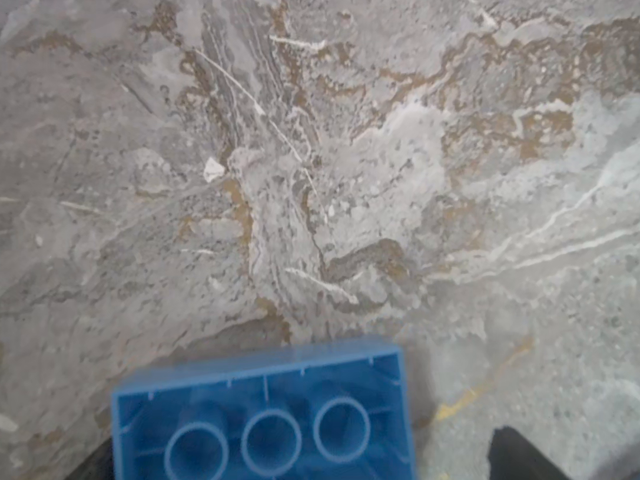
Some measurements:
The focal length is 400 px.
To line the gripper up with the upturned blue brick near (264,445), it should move 11 millimeters left and 6 millimeters up.
